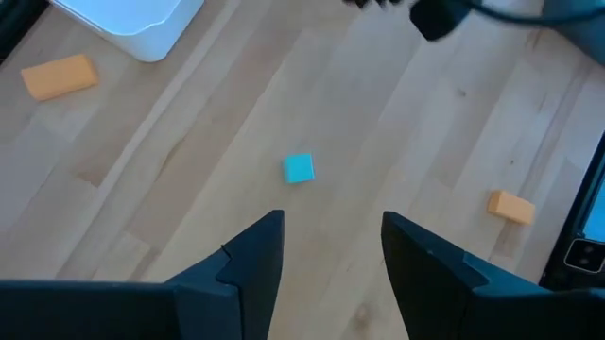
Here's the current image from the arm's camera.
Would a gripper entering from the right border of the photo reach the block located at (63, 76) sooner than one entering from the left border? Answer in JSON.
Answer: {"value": "no"}
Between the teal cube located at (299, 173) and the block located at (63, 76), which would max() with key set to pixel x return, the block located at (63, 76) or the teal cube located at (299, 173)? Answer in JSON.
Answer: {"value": "the teal cube"}
